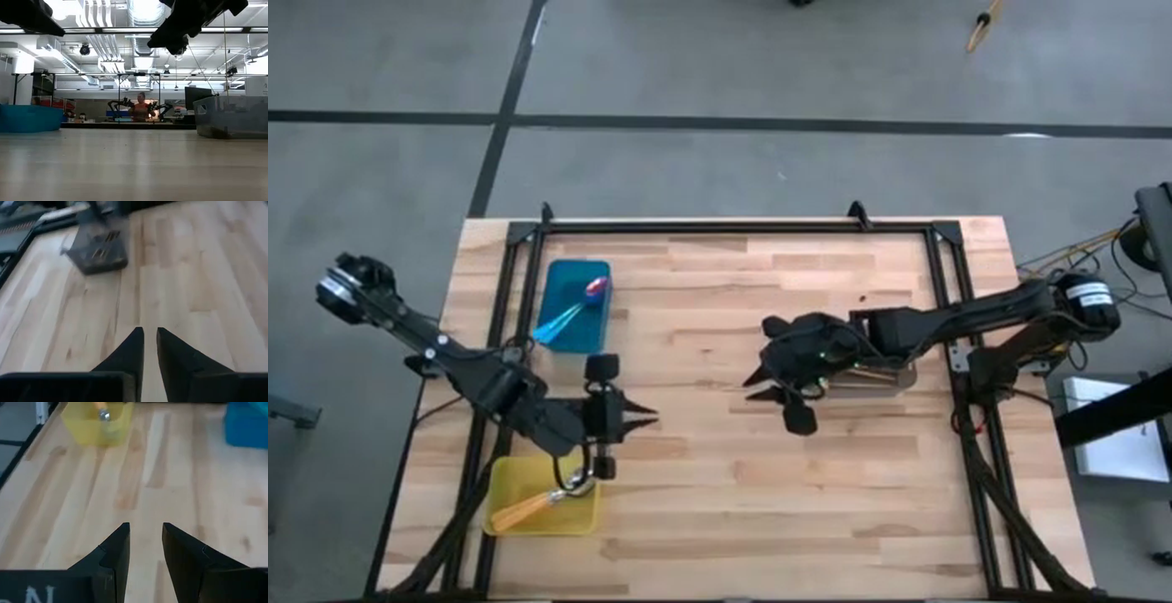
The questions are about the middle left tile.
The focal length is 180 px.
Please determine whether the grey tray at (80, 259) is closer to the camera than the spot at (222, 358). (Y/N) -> N
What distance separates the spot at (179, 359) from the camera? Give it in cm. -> 6.7
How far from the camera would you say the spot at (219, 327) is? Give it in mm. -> 278
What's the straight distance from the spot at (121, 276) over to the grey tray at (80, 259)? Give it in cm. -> 9.9
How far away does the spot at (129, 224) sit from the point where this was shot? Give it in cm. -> 54.8
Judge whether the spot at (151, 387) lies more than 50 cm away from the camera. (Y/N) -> N
